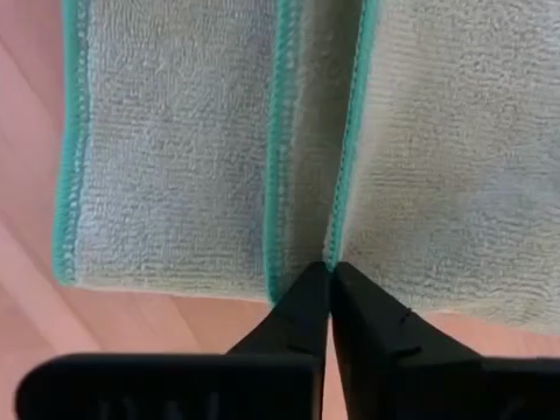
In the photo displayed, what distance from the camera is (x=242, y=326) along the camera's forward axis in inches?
5.23

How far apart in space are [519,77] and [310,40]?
57mm

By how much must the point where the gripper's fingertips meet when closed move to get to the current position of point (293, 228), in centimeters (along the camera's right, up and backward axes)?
(-1.1, 1.5, 0.0)

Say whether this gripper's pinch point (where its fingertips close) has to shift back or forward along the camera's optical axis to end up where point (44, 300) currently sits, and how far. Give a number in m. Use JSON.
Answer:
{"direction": "forward", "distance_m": 0.022}

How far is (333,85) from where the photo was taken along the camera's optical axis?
4.01 inches

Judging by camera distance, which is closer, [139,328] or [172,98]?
[172,98]

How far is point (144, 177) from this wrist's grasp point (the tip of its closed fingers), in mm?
61

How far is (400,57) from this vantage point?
0.098 m

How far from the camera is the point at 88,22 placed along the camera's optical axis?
0.332ft

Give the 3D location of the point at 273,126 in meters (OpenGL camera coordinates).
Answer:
(-0.002, 0.023, -0.105)

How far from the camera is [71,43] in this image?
10.3cm

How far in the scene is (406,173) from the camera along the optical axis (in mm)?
103

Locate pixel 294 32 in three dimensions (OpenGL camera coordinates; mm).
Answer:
(4, 47, -99)

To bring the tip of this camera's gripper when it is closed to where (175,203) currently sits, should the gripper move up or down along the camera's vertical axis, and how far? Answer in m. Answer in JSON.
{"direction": "up", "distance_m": 0.022}

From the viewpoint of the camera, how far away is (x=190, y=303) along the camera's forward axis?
13.2cm

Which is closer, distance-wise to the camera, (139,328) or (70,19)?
(70,19)

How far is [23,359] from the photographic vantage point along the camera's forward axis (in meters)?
0.136

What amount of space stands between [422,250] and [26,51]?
12.7 centimetres

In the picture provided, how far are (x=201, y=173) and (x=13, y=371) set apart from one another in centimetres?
10.3

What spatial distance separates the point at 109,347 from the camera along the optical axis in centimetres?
13.6

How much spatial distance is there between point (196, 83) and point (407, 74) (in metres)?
0.057

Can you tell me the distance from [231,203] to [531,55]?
0.297ft

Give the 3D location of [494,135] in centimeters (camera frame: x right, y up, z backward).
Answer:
(5.9, 2.0, -10.1)
